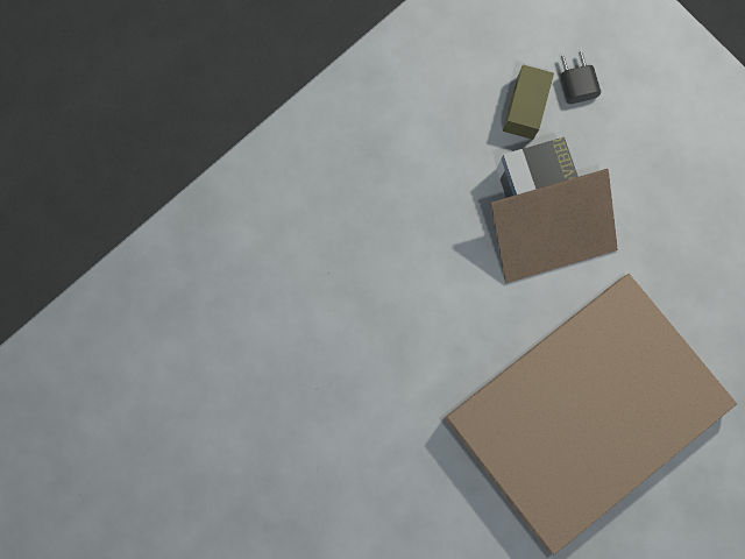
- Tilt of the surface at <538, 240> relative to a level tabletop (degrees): 36
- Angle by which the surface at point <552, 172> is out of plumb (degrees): 90
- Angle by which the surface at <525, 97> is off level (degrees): 0
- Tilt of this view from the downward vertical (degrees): 9
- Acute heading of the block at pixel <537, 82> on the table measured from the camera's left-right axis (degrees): 74
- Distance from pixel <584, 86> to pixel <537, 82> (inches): 2
